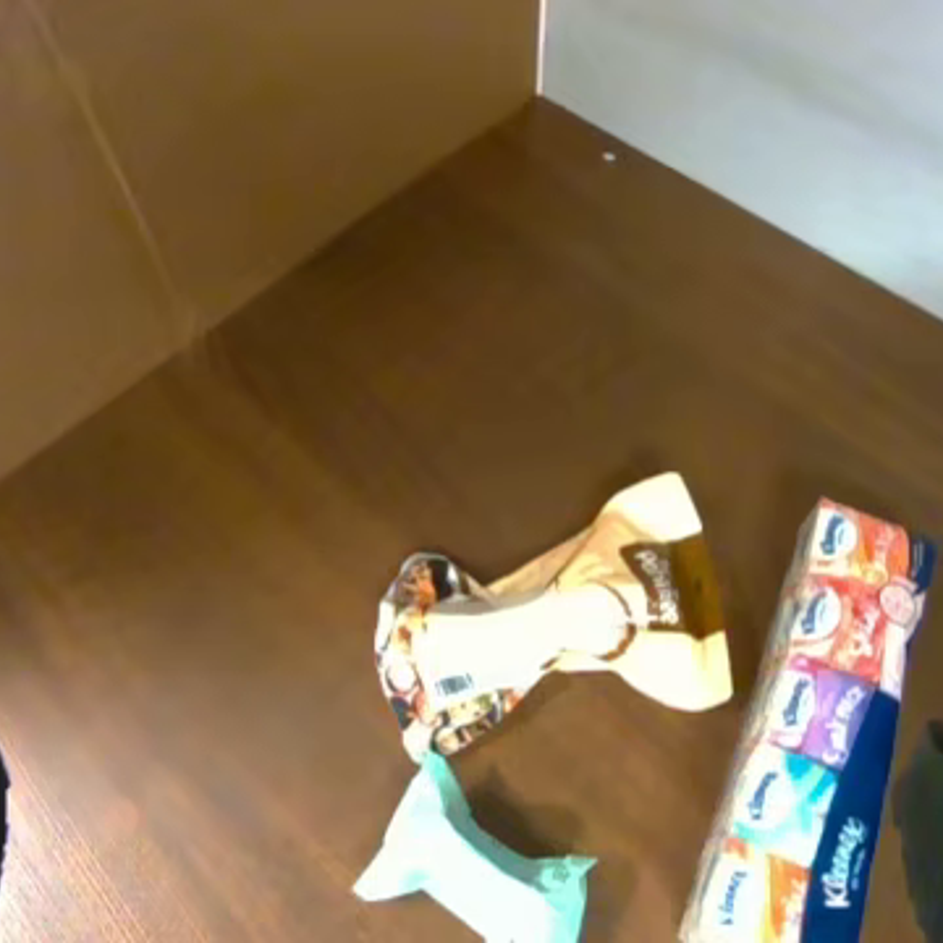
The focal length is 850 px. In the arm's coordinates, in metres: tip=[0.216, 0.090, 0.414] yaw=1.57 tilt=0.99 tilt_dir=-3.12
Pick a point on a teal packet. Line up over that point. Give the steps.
Teal packet: at (480, 865)
Spot straight below the gripper: (495, 935)
Offset right in the picture ≈ -0.007 m
Offset up in the picture ≈ 0.030 m
Picture right, in the arm's axes = (cos(yaw), sin(yaw)) = (cos(1.57), sin(1.57)) = (0.001, 1.000)
Picture up, in the arm's axes = (-sin(yaw), cos(yaw)) = (-1.000, 0.001)
Move = offset right × picture right + offset up × picture up = -0.007 × (0.001, 1.000) + 0.030 × (-1.000, 0.001) = (-0.030, -0.007) m
Target = tip + move = (0.216, 0.090) + (-0.030, -0.007) = (0.186, 0.083) m
Distance to move = √((-0.030)² + (-0.007)²) = 0.031 m
Lined up already (within 0.02 m)? 0.031 ≥ 0.02, so no
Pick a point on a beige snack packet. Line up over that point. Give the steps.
Beige snack packet: at (559, 609)
Spot straight below the gripper: (495, 935)
Offset right in the picture ≈ 0.038 m
Offset up in the picture ≈ 0.176 m
Picture right, in the arm's axes = (cos(yaw), sin(yaw)) = (cos(1.57), sin(1.57)) = (0.001, 1.000)
Picture up, in the arm's axes = (-sin(yaw), cos(yaw)) = (-1.000, 0.001)
Move = offset right × picture right + offset up × picture up = 0.038 × (0.001, 1.000) + 0.176 × (-1.000, 0.001) = (-0.176, 0.038) m
Target = tip + move = (0.216, 0.090) + (-0.176, 0.038) = (0.040, 0.128) m
Distance to move = √((-0.176)² + 0.038²) = 0.180 m
Lined up already (within 0.02 m)? 0.180 ≥ 0.02, so no
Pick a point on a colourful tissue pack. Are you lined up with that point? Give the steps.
Colourful tissue pack: at (813, 721)
Spot straight below the gripper: (495, 935)
Offset right in the picture ≈ 0.174 m
Offset up in the picture ≈ 0.103 m
Picture right, in the arm's axes = (cos(yaw), sin(yaw)) = (cos(1.57), sin(1.57)) = (0.001, 1.000)
Picture up, in the arm's axes = (-sin(yaw), cos(yaw)) = (-1.000, 0.001)
Move = offset right × picture right + offset up × picture up = 0.174 × (0.001, 1.000) + 0.103 × (-1.000, 0.001) = (-0.103, 0.174) m
Target = tip + move = (0.216, 0.090) + (-0.103, 0.174) = (0.113, 0.264) m
Distance to move = √((-0.103)² + 0.174²) = 0.202 m
Lined up (within 0.02 m)? 0.202 ≥ 0.02, so no
